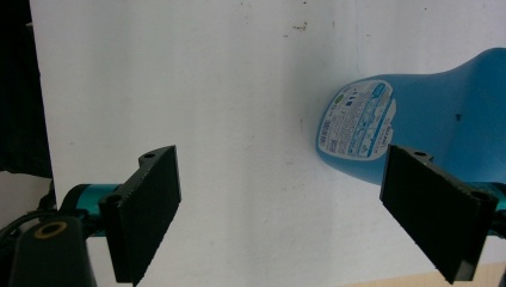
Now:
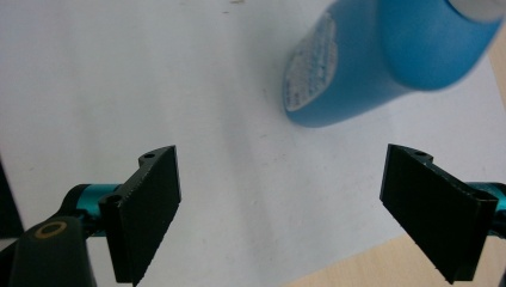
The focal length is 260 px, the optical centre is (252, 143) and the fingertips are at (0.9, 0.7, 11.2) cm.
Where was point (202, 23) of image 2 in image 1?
[260, 41]
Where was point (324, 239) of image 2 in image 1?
[318, 266]
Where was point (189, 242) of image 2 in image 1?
[197, 242]
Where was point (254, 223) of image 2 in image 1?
[260, 238]
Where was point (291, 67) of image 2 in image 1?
[335, 110]
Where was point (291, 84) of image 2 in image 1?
[331, 127]
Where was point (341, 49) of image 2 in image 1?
[395, 136]
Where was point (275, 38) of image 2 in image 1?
[325, 73]
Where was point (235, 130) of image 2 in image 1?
[264, 152]
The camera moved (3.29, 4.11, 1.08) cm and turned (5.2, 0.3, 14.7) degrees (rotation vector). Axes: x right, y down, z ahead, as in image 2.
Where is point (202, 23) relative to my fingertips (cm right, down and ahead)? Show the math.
Same point in image 1: (260, 41)
Lens distortion: small
Without the rotation = (260, 41) rotated by (-5.2, -0.3, -14.7) degrees = (236, 69)
Shift in y = 69 − 23 = 46 px
Pixels from centre = 69 − 143 = -74 px
Depth = (focal length × move down − pixels from centre × move ahead) / shift = (260 × 4.11 − (-74) × 1.08) / 46 = (1068.6 − (-79.92)) / 46 = 1148.52 / 46 = 25.0 cm
Right of the camera = (x − centre x) × depth / focal length = (202 − 252) × 25.0 / 260 = -4.8 cm
Down from the camera = (y − centre y) × depth / focal length = (23 − 143) × 25.0 / 260 = -11.5 cm
Offset = (right, down, depth) − fingertips = (-4.8, -11.5, 25.0) − (0.9, 0.7, 11.2) = (-5.7, -12.2, 13.8) cm
Is that point where the fingertips would close? no
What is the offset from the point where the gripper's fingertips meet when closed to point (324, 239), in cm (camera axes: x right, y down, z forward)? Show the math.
Same point in image 1: (318, 266)
Lens distortion: small
Without the rotation = (318, 266) rotated by (-5.2, -0.3, -14.7) degrees = (353, 274)
Shift in y = 274 − 239 = 35 px
Pixels from centre = 274 − 143 = 131 px
Depth = (focal length × move down − pixels from centre × move ahead) / shift = (260 × 4.11 − 131 × 1.08) / 35 = (1068.6 − 141.48) / 35 = 927.12 / 35 = 26.5 cm
Right of the camera = (x − centre x) × depth / focal length = (324 − 252) × 26.5 / 260 = 7.3 cm
Down from the camera = (y − centre y) × depth / focal length = (239 − 143) × 26.5 / 260 = 9.8 cm
Offset = (right, down, depth) − fingertips = (7.3, 9.8, 26.5) − (0.9, 0.7, 11.2) = (6.4, 9.1, 15.3) cm
Is that point where the fingertips would close? no
